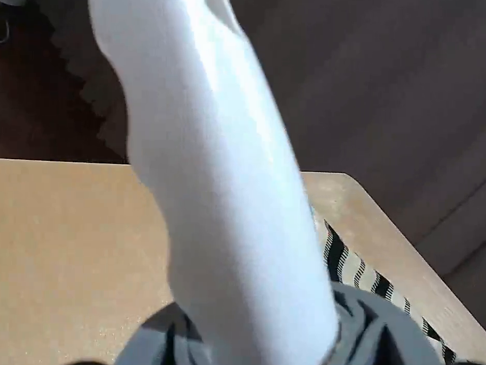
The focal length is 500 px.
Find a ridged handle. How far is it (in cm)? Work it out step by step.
Position in the image: (217, 173)
Endpoints: (155, 201), (294, 155)
Span in the image = √((294 − 155)² + (201 − 155)²) = 146 px
True span ≈ 2.8 cm
Distance from the camera = focal length × true span ÷ span in the image = 500 × 2.8 ÷ 146 = 9.6 cm
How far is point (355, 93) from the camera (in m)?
1.172
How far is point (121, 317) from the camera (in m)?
0.204
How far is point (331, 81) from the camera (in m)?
1.204
